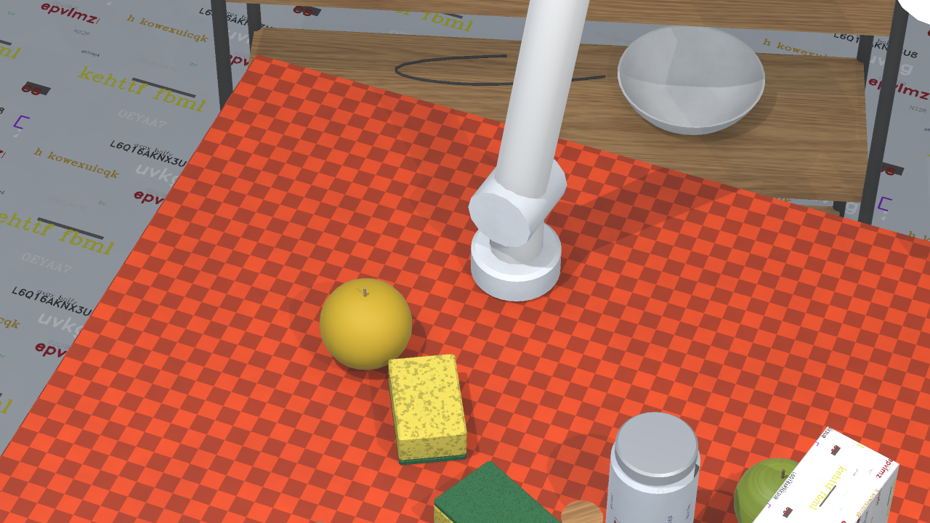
Estimate how far from the lens the sponge at (427, 409) is.
[A] 1.24 m
[B] 2.29 m
Answer: B
What's the z-distance of the spot at (507, 85) from the camera?
[A] 1.83 m
[B] 3.41 m
Answer: B
Length of the straight line joining the sponge at (427, 409) and the spot at (163, 91)?
[A] 2.90 m
[B] 1.62 m
Answer: B
How far off is the jar at (653, 471) from whoever took this picture?
[A] 1.02 m
[B] 2.12 m
Answer: B
How far are the jar at (653, 471) and the spot at (455, 484) from each other?
[A] 0.09 m
[B] 0.19 m
[C] 0.42 m
Answer: B
Tell me how far into the scene the spot at (429, 422) sits, measured from the camera.
[A] 2.28 m
[B] 1.52 m
Answer: A
What's the distance from my viewpoint to the spot at (481, 432)?
[A] 2.32 m
[B] 0.29 m
[C] 0.59 m
[D] 1.17 m
Answer: A
